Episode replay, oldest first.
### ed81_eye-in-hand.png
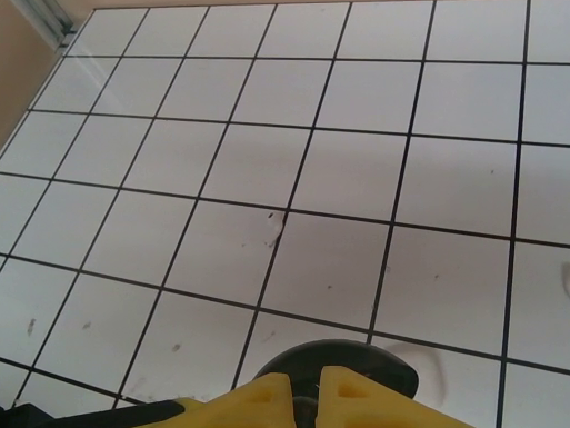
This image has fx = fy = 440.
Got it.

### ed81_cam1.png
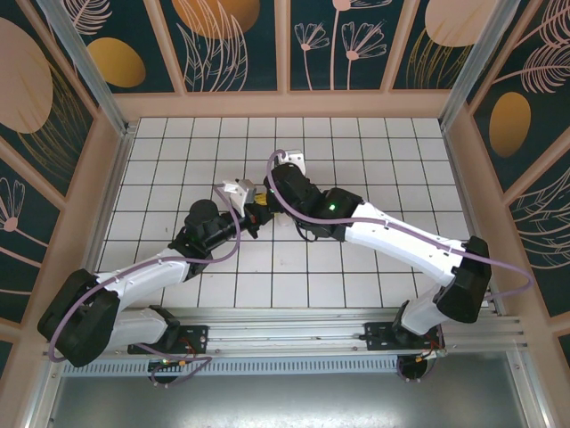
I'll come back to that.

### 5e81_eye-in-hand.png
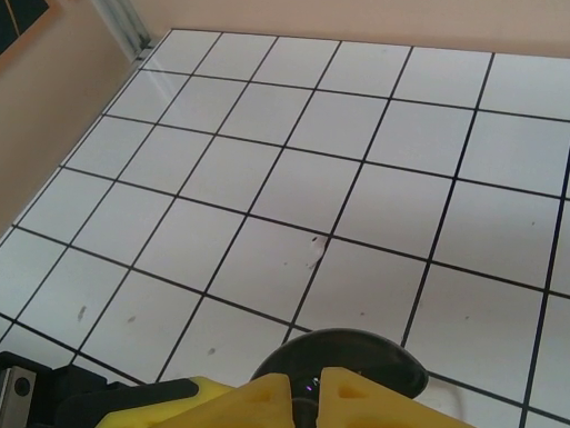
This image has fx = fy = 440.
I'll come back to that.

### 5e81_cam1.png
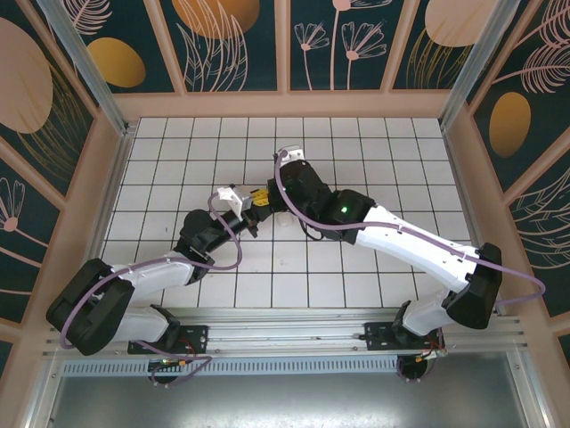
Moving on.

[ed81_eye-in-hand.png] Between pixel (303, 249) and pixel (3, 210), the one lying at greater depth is pixel (3, 210).
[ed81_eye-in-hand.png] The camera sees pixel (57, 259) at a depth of 464 mm.
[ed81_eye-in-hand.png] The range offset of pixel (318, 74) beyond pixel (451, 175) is 103 mm.
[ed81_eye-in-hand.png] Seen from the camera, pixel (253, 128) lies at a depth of 488 mm.
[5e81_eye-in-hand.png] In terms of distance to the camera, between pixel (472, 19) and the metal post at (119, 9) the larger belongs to the metal post at (119, 9).
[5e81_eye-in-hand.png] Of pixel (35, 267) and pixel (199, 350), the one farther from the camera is pixel (35, 267).
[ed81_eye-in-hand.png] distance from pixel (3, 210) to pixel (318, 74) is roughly 400 mm
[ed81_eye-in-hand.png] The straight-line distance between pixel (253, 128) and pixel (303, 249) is 162 mm.
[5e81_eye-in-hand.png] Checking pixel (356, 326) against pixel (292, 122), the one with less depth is pixel (356, 326).
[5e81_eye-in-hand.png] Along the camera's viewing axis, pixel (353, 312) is 395 mm out.
